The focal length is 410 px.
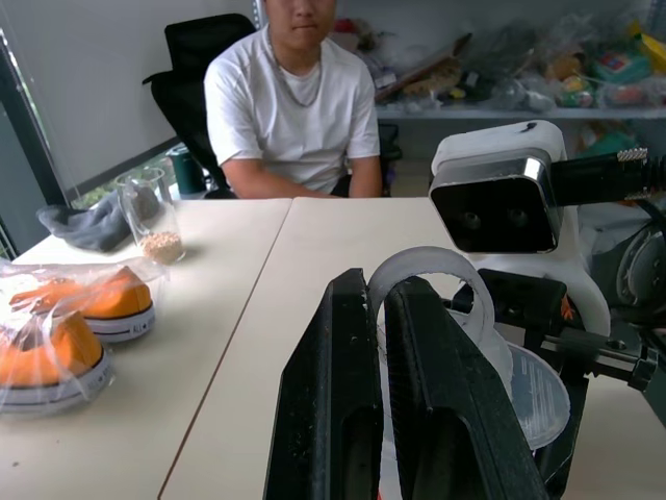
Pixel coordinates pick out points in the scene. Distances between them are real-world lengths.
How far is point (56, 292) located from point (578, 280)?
0.408 meters

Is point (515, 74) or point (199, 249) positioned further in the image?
point (515, 74)

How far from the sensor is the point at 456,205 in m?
0.152

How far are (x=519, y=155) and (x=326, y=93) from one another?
935 millimetres

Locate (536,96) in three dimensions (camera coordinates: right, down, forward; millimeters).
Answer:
(688, -530, 1375)

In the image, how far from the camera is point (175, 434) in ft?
1.089

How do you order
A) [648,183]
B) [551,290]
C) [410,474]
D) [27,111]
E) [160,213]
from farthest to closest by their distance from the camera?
[27,111] > [160,213] > [551,290] > [648,183] > [410,474]

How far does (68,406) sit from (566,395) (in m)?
0.391

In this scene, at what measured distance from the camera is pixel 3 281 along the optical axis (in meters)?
0.378

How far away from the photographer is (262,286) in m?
0.508

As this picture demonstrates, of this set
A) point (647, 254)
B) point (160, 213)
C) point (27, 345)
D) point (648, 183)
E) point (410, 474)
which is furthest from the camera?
point (160, 213)

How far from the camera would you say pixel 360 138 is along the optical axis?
3.467 feet

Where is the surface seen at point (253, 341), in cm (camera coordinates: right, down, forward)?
(-8.3, 9.2, 42.5)

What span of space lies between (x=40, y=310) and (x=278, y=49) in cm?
79.4

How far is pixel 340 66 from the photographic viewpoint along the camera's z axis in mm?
997

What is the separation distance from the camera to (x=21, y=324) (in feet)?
1.127

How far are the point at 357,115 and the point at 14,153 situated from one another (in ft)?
2.585

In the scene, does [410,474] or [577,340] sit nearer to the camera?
[410,474]

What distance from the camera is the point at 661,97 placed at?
1.327 metres

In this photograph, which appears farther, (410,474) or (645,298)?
(645,298)

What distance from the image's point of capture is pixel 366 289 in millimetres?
86

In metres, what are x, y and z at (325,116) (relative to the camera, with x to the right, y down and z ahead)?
(-0.021, -0.336, 1.009)

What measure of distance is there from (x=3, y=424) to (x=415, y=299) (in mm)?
422
